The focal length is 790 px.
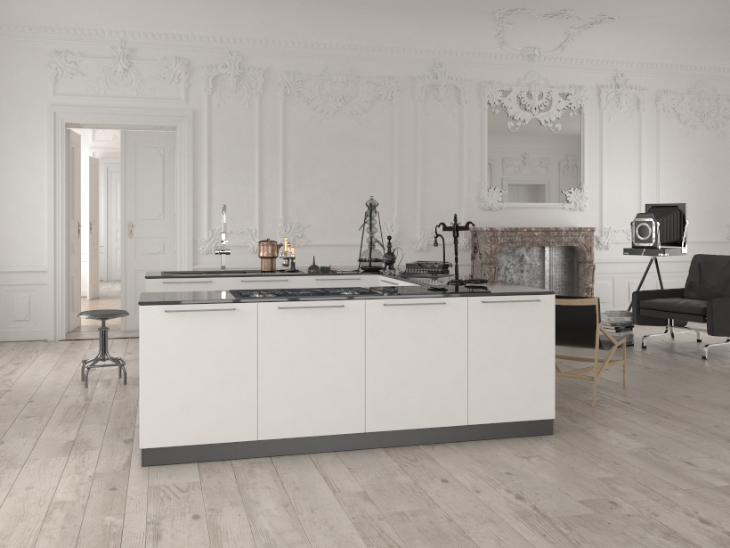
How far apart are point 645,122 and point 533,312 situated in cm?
676

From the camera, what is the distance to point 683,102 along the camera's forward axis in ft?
35.0

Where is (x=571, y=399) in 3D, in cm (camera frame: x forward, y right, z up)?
(587, 152, -92)

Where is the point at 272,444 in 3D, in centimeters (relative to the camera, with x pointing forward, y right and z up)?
(448, -51, -95)

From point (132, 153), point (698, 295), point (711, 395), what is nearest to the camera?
point (711, 395)

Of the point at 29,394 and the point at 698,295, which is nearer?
the point at 29,394

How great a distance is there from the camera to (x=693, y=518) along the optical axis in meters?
3.55

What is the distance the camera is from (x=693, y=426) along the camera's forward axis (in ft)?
16.8

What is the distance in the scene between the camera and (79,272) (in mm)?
9951

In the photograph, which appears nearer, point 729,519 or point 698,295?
point 729,519

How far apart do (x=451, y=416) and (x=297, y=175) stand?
5.26 m

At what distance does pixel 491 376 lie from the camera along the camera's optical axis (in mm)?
4780

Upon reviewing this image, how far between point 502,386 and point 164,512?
2127 millimetres

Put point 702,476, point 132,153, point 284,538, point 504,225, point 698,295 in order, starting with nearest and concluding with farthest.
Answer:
point 284,538 < point 702,476 < point 698,295 < point 132,153 < point 504,225

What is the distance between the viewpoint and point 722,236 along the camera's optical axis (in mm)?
10961

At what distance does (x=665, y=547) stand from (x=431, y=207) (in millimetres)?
6900

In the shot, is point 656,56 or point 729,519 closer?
point 729,519

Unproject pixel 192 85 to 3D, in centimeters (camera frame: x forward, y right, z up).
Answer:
(902, -200, 218)

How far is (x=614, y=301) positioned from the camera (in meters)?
10.6

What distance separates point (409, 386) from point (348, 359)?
402mm

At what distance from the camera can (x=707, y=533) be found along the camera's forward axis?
3.38 m

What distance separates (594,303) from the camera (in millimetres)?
5667

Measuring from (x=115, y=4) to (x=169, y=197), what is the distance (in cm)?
232
